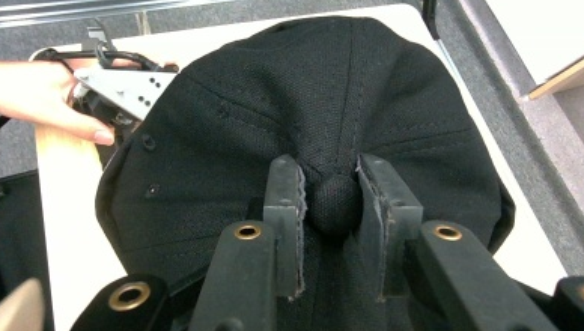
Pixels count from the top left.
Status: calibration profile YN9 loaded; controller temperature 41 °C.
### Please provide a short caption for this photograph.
Gripper holding fabric headwear

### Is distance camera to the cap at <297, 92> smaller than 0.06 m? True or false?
false

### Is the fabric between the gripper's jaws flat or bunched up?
Bunched up

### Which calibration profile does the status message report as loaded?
The status message reports that calibration profile YN9 is loaded.

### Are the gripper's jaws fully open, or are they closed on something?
The jaws are closed on a pinched portion of dark fabric.

